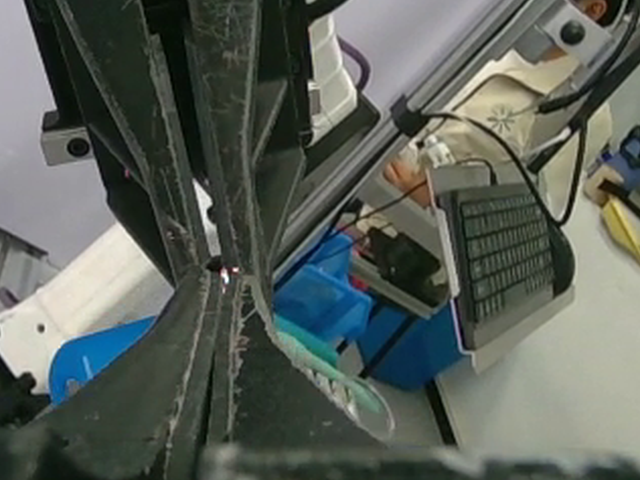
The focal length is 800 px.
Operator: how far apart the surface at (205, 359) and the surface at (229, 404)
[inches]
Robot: roughly 0.6 inches
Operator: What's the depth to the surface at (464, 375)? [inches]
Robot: It's roughly 117.9 inches from the lens.
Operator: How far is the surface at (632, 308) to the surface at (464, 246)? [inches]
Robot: Somewhere around 82.0 inches.
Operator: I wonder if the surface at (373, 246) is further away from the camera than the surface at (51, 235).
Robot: yes
